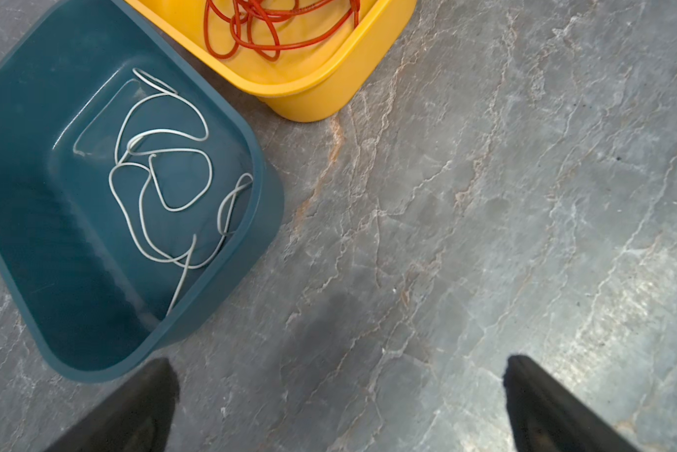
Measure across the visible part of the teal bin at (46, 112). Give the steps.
Real size ~ 16.5 cm
Edge pixels: (7, 285), (208, 84)
Size in pixels = sqrt((208 - 7)**2 + (285 - 84)**2) = 284 px
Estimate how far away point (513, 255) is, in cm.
20.0
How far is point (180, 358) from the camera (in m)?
0.233
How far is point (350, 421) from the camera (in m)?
0.199
